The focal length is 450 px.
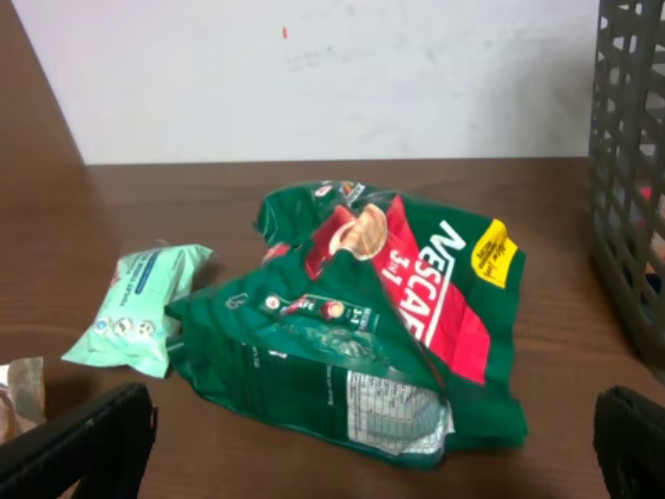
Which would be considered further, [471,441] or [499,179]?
[499,179]

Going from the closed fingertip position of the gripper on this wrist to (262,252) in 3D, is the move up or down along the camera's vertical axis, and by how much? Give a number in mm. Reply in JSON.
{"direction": "up", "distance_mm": 30}

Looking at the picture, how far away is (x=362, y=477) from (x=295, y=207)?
7.88 inches

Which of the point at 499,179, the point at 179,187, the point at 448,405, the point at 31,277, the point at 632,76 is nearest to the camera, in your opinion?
the point at 448,405

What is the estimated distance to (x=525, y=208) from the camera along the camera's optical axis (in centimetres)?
47.0

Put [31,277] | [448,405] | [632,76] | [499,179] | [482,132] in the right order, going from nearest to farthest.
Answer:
[448,405] < [632,76] < [31,277] < [499,179] < [482,132]

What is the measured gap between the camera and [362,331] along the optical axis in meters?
0.24

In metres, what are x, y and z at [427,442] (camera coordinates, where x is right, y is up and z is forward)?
(0.052, -0.104, 0.238)

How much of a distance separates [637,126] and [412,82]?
13.61 inches

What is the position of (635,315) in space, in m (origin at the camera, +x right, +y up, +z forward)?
(0.202, -0.044, 0.280)

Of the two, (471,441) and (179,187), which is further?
(179,187)

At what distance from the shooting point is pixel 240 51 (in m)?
0.58

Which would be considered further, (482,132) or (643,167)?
(482,132)

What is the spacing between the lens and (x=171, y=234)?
513 mm

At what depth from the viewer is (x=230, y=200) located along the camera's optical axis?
568 millimetres

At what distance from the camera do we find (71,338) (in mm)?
389

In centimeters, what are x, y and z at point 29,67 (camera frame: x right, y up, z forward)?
(-39.9, 24.2, 63.1)

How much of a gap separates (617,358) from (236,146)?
1.769ft

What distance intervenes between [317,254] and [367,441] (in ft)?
0.37

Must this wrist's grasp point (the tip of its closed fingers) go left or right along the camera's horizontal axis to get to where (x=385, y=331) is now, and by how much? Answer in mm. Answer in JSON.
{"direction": "right", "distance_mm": 20}

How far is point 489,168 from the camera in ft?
1.84

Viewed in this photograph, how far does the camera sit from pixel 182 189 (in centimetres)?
61.3

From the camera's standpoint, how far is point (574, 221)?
0.44m

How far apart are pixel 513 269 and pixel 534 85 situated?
11.67 inches

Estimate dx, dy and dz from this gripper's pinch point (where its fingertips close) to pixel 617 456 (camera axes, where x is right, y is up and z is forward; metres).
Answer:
(0.047, -0.006, -0.014)

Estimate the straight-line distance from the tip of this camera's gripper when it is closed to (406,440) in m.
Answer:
0.17

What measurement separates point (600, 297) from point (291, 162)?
0.44 metres
